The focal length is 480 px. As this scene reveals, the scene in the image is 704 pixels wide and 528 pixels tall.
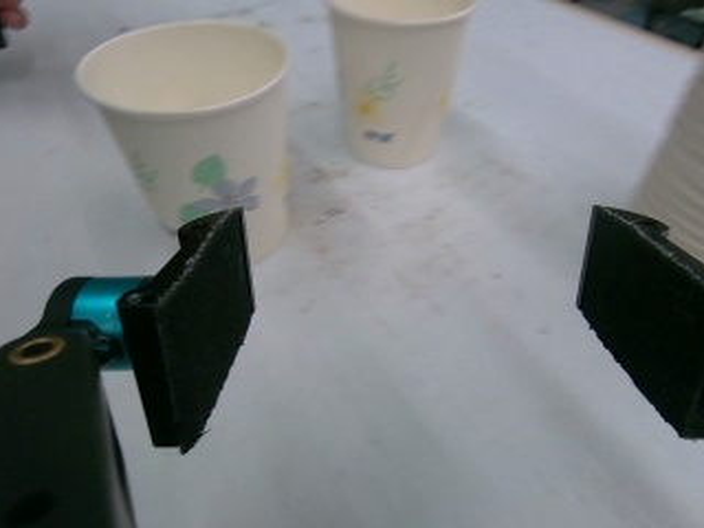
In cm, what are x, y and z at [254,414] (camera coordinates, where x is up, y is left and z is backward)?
(-5.1, 3.3, -16.2)

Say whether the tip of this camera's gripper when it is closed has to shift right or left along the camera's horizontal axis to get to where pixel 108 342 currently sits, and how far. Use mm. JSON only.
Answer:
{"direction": "left", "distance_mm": 53}

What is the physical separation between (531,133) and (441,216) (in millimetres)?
102

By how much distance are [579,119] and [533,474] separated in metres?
0.23

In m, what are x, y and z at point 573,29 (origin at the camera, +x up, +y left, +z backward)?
(0.204, -0.192, -0.402)

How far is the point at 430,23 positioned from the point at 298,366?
14.7cm

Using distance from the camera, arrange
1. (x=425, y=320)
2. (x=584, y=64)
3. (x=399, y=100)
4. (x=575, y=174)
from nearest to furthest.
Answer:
(x=425, y=320)
(x=399, y=100)
(x=575, y=174)
(x=584, y=64)

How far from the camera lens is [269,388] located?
0.17 meters

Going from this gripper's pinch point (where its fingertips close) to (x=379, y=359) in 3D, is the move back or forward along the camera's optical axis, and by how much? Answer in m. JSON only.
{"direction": "forward", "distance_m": 0.065}

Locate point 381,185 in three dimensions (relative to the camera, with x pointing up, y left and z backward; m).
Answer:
(0.041, -0.016, -0.249)

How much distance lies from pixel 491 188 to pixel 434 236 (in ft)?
0.17

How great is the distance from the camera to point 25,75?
33.3cm

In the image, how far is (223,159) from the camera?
6.46 inches

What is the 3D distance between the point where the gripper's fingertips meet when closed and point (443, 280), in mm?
94

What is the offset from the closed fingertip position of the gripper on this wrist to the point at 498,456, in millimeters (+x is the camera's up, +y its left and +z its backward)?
(-56, -32, -39)

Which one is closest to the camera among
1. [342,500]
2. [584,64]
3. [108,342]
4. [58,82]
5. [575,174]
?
[108,342]

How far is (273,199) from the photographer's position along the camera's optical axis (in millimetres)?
193

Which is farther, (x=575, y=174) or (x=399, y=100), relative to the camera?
(x=575, y=174)

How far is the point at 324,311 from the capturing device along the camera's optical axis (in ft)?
0.63

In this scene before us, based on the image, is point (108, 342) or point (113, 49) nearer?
point (108, 342)

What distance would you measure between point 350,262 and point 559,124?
178mm

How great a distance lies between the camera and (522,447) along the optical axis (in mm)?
153

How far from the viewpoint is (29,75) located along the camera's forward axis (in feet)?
1.09

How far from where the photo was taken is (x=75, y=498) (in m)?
0.05

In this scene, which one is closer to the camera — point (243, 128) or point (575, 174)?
point (243, 128)

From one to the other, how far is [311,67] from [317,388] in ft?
0.84

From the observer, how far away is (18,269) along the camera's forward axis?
210 millimetres
